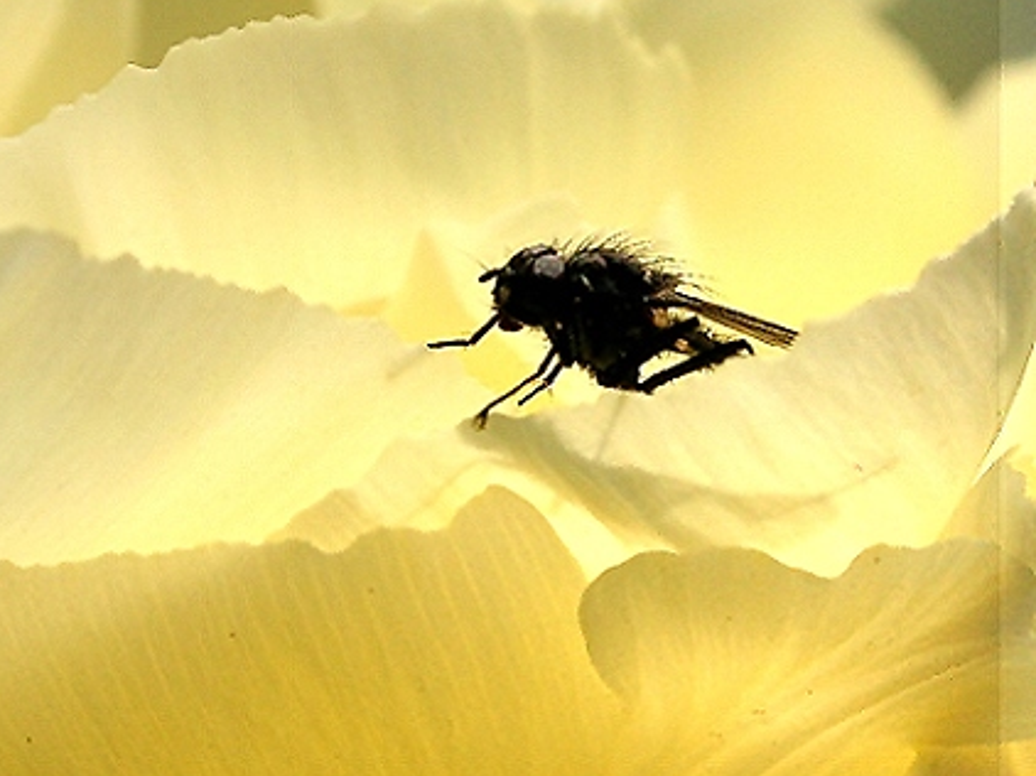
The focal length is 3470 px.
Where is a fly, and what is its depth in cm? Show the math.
Pixel: (612, 318)
Edges: (430, 342), (794, 332)
Span in pixels = √((794 − 430)² + (342 − 332)²) = 364 px
Actual span ≈ 1.1 cm
Depth = focal length × actual span ÷ span in pixels = 3470 × 1.1 ÷ 364 = 10.5 cm
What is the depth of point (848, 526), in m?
0.091
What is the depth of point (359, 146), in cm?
11.2
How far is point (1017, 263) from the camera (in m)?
0.090
